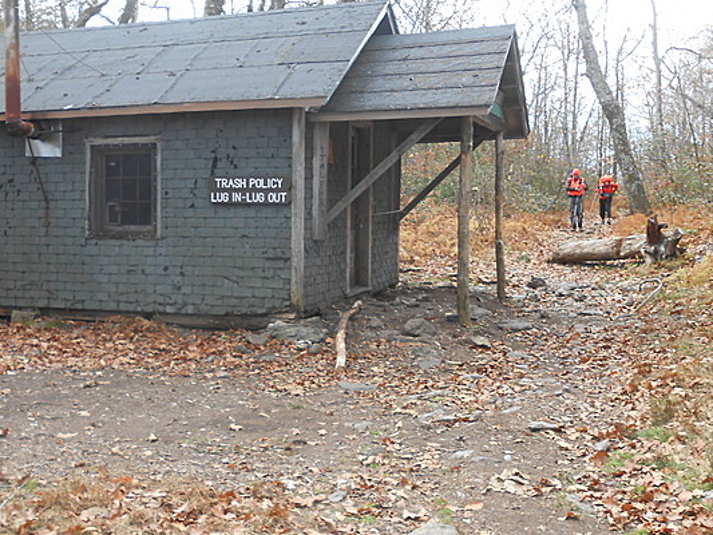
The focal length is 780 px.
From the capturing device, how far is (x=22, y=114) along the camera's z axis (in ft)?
37.7

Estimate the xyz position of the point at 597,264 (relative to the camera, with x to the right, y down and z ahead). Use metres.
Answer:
(5.38, -0.08, 17.86)

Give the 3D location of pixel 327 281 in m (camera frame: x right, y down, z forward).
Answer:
(-0.46, 0.21, 11.95)

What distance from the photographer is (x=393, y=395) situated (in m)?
8.46

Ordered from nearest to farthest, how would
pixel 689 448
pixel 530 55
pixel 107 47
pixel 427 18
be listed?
pixel 689 448 < pixel 107 47 < pixel 427 18 < pixel 530 55

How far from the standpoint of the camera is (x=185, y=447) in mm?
6639

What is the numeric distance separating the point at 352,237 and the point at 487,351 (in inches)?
159

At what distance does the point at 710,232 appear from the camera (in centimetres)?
1662

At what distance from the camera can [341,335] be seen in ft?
33.8

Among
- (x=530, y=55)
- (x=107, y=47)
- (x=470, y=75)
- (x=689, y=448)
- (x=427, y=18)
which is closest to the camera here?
(x=689, y=448)

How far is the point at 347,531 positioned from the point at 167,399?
3.82 metres

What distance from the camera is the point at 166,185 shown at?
11.4 meters

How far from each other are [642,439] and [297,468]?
2753 millimetres

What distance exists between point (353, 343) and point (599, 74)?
14258 mm

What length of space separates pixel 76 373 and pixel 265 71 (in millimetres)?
5001

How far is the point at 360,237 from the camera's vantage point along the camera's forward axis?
1379 cm

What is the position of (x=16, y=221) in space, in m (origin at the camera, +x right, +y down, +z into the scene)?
(-5.41, -0.74, 12.09)

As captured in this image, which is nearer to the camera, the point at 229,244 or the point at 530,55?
the point at 229,244

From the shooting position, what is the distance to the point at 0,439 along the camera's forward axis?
6713 millimetres

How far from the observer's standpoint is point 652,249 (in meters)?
16.0

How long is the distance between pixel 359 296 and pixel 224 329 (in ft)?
9.65

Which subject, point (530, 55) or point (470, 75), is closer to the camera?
point (470, 75)

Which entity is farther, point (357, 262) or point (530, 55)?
point (530, 55)
